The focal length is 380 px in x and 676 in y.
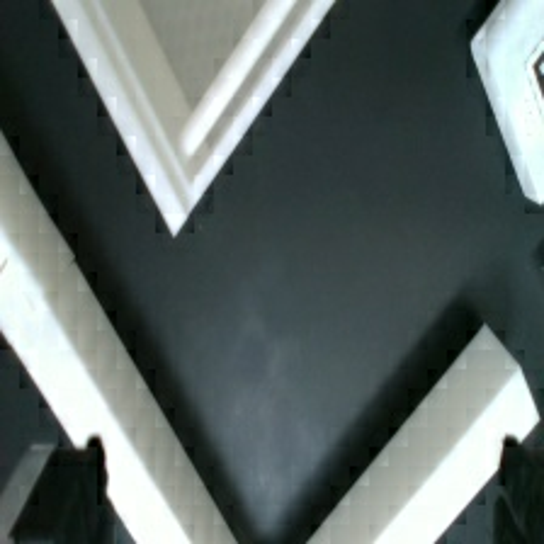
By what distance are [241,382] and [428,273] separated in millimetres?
103

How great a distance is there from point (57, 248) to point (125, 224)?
0.100ft

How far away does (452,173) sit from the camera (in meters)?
0.191

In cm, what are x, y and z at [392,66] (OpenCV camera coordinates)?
(5.5, -5.3, 18.1)

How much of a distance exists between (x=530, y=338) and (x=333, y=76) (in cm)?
13.4

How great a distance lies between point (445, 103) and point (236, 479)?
0.155 m

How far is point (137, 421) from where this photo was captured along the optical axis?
0.605ft

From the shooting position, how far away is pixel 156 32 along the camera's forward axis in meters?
0.173

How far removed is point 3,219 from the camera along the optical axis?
160mm

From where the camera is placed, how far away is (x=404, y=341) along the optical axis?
20.5 cm

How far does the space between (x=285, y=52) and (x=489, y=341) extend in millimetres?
141

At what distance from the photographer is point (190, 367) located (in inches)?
7.99

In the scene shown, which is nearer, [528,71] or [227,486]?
[528,71]

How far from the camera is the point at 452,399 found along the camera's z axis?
0.195 meters

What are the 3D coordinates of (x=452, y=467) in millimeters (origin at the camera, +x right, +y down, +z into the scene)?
(84, 53, 182)

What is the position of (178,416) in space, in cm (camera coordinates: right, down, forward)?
(-5.3, 4.5, 20.7)

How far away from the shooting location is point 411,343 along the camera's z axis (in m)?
0.205

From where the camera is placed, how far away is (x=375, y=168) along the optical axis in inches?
7.43

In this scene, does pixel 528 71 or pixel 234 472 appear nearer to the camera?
pixel 528 71

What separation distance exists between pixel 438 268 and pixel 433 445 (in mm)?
50
